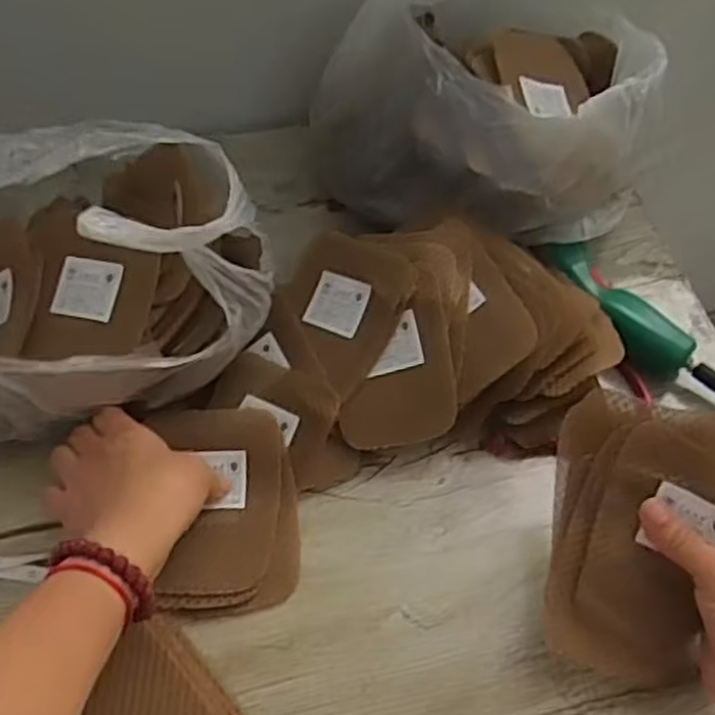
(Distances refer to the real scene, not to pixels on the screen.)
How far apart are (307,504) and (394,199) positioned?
262mm

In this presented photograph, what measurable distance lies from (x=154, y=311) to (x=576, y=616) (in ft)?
1.097

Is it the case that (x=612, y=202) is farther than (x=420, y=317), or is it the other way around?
(x=612, y=202)

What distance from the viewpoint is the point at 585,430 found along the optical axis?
18.07 inches

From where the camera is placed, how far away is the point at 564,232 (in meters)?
0.609

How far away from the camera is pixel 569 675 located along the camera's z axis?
46.1cm

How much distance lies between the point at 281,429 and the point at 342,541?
89 mm

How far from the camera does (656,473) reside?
0.443m

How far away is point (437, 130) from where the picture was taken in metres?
0.581

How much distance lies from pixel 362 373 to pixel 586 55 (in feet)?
1.116

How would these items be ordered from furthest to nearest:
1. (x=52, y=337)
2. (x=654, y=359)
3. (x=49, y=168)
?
(x=654, y=359) → (x=52, y=337) → (x=49, y=168)

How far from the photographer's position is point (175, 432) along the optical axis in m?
0.546

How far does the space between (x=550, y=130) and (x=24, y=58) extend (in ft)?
1.738

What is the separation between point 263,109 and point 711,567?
0.659m

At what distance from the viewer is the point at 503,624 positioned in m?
0.482

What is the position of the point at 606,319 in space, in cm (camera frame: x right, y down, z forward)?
(18.7, -2.8, 56.7)

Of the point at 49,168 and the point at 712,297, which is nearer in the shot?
the point at 49,168

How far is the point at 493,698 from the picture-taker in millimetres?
456

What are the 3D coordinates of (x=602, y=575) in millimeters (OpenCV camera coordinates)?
(148, 131, 446)

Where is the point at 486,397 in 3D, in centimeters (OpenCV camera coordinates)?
(9.2, 2.9, 54.1)

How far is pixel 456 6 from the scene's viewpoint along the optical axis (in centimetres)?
71.6

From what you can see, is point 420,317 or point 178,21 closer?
point 420,317

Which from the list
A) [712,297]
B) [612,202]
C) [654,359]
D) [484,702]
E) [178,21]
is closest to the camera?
[484,702]
